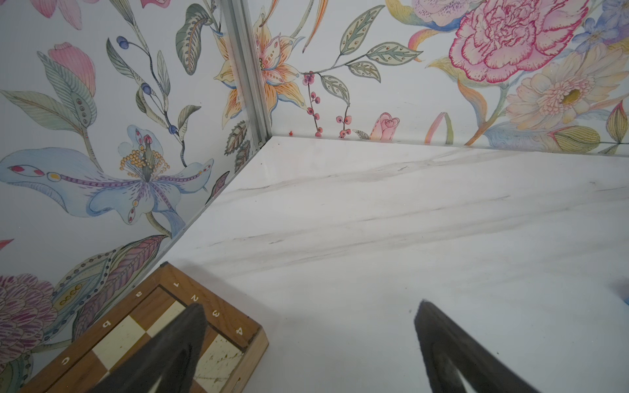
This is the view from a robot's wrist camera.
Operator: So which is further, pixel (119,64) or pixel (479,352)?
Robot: Pixel (119,64)
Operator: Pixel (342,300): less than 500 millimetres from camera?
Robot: Yes
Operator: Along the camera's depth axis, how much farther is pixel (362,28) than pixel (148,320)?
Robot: ~210 millimetres
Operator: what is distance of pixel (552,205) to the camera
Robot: ~267 millimetres
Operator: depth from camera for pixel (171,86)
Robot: ~314 millimetres
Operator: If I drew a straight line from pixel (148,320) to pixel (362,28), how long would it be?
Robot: ~463 millimetres
